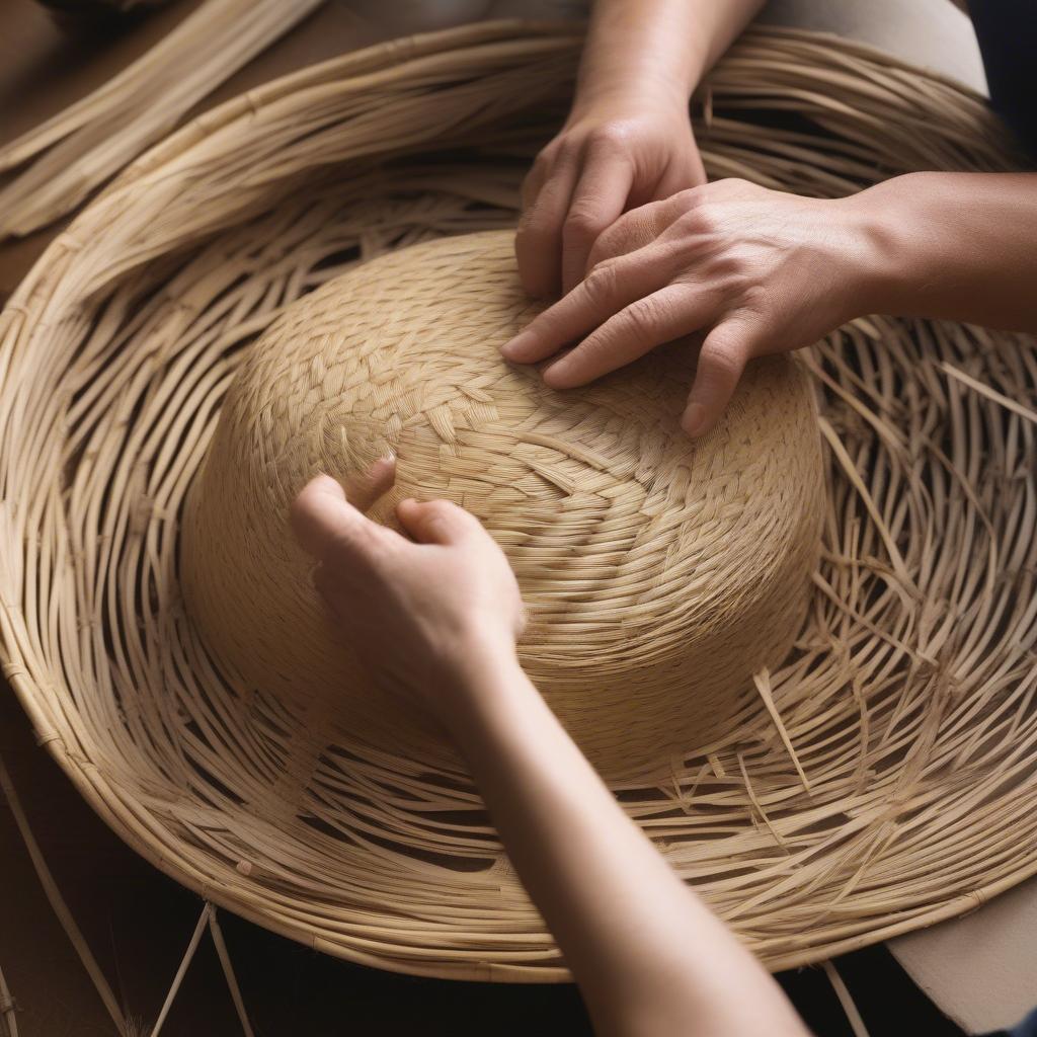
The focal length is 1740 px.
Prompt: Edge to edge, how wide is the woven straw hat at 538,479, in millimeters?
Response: 280 mm

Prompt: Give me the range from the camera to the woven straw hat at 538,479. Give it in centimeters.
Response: 77.0 cm

